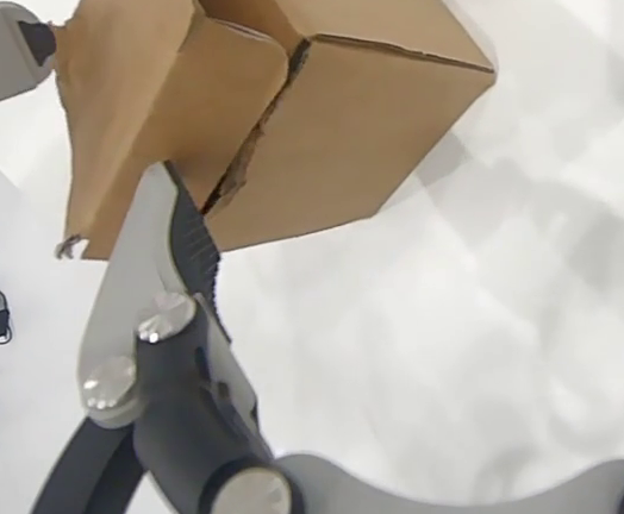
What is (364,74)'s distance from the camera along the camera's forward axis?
136mm

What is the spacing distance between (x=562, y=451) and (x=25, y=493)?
2.982 m

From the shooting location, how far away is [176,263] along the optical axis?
10.1cm

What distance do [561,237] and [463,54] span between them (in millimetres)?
62

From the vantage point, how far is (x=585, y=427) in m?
0.171

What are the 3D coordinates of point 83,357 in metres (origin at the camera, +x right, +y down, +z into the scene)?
(-0.031, 0.014, 0.094)

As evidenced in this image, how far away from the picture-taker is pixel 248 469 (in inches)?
2.93

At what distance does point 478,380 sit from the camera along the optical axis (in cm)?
19.5

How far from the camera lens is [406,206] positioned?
20.2cm

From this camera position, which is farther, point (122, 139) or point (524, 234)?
point (524, 234)

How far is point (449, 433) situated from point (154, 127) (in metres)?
0.145

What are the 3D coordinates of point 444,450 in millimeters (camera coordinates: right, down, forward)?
(48, 67, 211)

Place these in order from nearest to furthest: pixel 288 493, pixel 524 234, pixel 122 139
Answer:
pixel 288 493
pixel 122 139
pixel 524 234

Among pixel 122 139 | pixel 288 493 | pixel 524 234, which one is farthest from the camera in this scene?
pixel 524 234

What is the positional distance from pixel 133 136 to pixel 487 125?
10.5cm

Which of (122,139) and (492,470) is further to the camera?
(492,470)

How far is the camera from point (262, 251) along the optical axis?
10.25 inches

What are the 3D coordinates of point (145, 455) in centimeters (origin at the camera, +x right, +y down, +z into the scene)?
(-1.9, 2.4, 8.2)

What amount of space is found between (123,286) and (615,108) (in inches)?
5.05

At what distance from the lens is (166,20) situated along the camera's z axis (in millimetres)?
117

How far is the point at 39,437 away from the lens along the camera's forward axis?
2.562 m

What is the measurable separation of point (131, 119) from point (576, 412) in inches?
5.78
